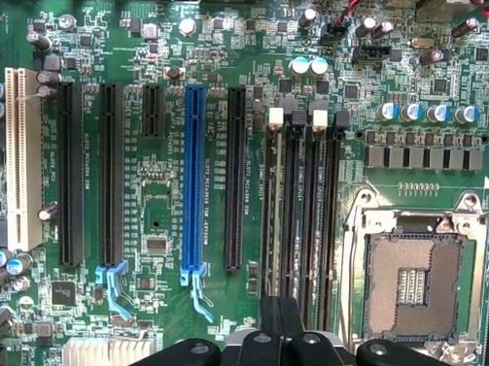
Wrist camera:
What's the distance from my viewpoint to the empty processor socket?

8.1 inches

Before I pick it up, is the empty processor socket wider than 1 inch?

yes

